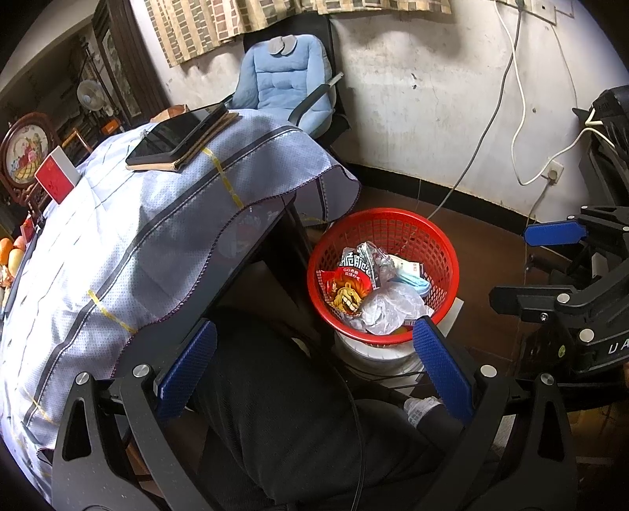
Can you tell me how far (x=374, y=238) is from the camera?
1.239 feet

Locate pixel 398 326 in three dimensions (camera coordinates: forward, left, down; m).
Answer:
(0.270, -0.101, 0.088)

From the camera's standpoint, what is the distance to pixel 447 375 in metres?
0.07

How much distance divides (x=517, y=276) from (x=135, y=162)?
1.12m

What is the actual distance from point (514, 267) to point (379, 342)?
85.8 centimetres

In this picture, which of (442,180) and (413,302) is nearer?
(413,302)

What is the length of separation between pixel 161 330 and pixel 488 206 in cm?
110.7

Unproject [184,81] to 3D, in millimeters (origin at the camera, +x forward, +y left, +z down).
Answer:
(1055, 808, -1064)

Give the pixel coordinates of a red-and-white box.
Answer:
(56, 175)

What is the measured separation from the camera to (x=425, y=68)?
0.55 m

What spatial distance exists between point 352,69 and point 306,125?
34.0 centimetres

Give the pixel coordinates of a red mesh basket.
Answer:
(444, 251)

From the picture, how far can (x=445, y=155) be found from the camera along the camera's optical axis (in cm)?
78.7

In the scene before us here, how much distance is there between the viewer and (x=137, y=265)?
133mm

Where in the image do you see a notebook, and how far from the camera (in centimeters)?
[177,137], 16.6 centimeters

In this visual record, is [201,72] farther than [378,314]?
Yes

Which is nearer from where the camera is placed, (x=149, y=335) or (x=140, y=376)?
(x=140, y=376)

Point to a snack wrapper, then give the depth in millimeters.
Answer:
(346, 286), 304 millimeters

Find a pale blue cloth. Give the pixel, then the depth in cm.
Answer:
(137,235), 13.5 cm

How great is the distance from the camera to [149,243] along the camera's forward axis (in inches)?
5.55

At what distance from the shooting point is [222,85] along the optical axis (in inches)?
38.91

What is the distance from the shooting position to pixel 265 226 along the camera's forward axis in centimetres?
23.6
